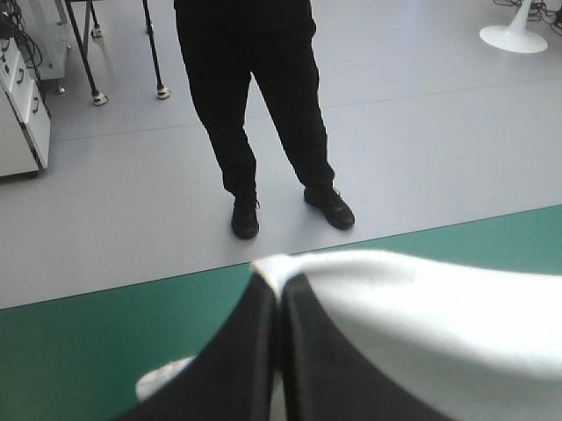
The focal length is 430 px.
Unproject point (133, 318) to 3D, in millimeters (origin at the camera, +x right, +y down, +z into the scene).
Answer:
(-199, 181, 607)

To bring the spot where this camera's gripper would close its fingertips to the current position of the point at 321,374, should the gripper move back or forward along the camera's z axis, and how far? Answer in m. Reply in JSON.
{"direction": "back", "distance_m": 0.049}

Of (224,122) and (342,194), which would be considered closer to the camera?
(224,122)

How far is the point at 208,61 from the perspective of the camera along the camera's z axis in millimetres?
1179

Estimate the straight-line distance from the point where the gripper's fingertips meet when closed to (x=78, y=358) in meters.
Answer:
0.546

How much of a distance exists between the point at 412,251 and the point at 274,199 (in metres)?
1.227

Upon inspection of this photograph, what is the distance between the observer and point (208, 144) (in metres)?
2.230

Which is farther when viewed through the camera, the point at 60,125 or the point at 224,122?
the point at 60,125

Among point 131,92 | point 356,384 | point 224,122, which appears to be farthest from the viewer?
point 131,92

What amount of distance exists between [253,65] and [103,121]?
5.058 feet

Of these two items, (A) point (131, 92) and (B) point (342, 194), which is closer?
(B) point (342, 194)

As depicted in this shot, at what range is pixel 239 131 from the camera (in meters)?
1.411

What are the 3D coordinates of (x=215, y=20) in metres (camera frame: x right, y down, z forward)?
(-0.151, -0.414, 1.071)

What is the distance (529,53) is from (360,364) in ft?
11.022

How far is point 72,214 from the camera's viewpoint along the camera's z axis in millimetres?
1893

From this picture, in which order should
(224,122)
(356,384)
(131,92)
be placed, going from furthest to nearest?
(131,92) > (224,122) > (356,384)

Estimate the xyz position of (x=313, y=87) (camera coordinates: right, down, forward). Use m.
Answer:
(0.101, -0.288, 1.226)

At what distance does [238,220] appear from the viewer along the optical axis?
170.8 cm

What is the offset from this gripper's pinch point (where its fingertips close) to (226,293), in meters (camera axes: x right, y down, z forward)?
(-0.077, 0.122, 0.517)

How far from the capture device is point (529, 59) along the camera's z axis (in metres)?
2.818

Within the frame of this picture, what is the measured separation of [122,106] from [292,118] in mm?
1568

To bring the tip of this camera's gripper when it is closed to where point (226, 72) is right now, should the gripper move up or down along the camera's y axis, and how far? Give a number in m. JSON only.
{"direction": "up", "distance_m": 0.355}

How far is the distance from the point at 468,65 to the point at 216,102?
6.824ft

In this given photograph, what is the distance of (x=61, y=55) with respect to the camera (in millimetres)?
2601

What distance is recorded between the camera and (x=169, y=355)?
0.566m

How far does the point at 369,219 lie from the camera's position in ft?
5.806

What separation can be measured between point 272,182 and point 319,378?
75.21 inches
